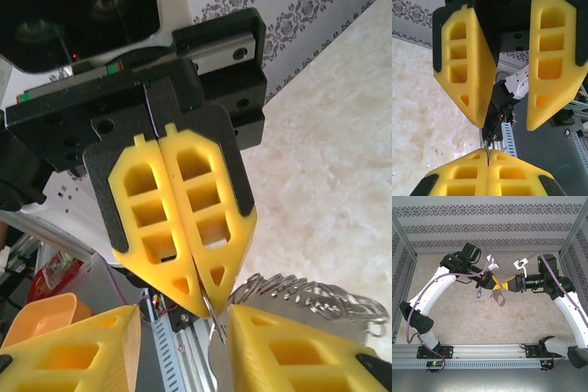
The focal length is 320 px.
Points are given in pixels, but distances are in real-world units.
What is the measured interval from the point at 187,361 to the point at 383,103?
540 mm

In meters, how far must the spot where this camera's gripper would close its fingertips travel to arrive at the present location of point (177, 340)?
0.514

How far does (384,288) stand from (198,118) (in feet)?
1.295

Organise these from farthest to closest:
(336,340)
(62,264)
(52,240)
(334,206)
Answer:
(62,264)
(52,240)
(334,206)
(336,340)

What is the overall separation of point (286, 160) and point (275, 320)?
1.880 ft

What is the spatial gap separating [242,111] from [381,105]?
1.665 ft

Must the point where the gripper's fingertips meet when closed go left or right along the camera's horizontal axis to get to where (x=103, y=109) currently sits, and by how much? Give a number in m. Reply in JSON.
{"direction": "left", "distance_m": 0.031}

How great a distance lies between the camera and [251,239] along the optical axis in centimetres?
11.2

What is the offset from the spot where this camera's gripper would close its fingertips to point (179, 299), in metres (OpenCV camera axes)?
(-0.002, -0.001, 0.015)

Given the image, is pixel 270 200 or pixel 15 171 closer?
pixel 15 171

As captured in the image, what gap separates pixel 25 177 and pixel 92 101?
0.295 metres

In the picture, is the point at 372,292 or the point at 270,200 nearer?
the point at 372,292

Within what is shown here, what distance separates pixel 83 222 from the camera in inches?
17.18

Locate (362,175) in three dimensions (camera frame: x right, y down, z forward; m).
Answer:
(0.256, -0.032, 0.502)

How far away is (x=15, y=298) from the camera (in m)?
2.388

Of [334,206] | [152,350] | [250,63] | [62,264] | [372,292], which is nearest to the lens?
[250,63]

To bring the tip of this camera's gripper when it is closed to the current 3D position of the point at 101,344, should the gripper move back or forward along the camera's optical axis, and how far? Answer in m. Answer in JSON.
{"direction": "back", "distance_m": 0.025}

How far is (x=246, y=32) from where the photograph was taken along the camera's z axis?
0.411 feet

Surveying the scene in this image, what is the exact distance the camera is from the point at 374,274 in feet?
1.362

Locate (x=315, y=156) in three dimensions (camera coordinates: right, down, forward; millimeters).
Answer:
(213, -71, 583)

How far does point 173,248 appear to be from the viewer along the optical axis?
117 mm

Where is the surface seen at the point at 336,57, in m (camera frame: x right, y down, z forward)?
(0.298, -0.293, 0.690)

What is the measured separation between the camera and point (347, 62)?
66.2 centimetres

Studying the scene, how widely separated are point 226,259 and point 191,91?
0.059 m

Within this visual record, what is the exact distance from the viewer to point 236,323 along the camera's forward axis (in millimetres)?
81

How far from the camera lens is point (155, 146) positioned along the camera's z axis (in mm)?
109

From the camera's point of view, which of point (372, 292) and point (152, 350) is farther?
point (152, 350)
